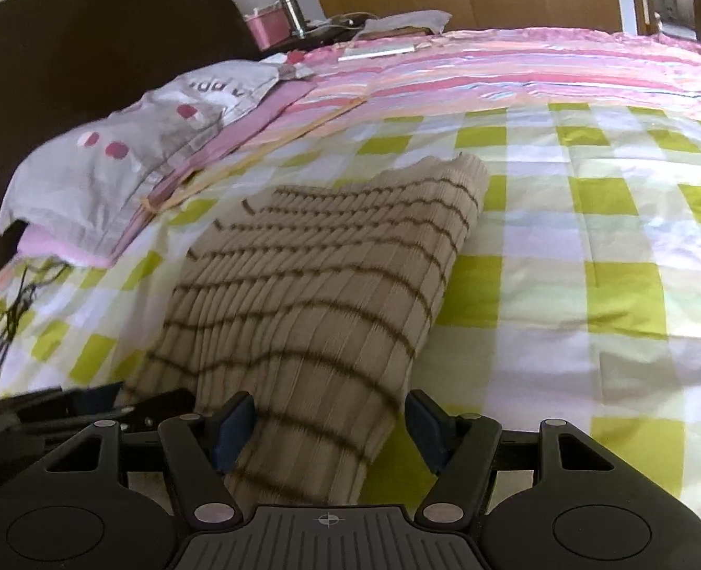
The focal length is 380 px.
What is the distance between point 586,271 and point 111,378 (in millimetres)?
378

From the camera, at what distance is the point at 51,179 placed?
449mm

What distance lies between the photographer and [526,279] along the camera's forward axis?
9.18 inches

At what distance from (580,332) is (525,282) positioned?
0.05m

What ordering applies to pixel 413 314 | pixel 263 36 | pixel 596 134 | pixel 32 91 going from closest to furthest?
pixel 413 314, pixel 596 134, pixel 32 91, pixel 263 36

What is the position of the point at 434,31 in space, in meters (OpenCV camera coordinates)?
(0.291, -0.857, 1.096)

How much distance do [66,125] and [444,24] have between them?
1.28 m

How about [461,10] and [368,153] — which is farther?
[461,10]

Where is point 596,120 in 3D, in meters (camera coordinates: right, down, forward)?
(0.291, -0.197, 0.364)

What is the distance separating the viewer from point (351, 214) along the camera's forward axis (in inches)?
9.84

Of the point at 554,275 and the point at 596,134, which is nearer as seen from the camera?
the point at 554,275

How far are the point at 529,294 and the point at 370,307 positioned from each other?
114 millimetres

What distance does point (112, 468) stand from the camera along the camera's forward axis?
59 mm

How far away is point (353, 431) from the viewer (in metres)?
0.15

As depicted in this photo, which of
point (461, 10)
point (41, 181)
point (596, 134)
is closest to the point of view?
point (596, 134)

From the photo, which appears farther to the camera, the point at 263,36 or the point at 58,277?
the point at 263,36

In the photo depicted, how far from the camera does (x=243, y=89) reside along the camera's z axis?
0.69 m

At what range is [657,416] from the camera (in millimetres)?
142

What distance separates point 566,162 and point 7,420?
46.9cm

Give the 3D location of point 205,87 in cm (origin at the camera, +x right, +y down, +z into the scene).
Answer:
(-29.2, -41.2, 68.9)

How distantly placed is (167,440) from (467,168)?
26.0cm

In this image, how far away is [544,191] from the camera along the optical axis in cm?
29.2

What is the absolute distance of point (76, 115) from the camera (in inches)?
28.05
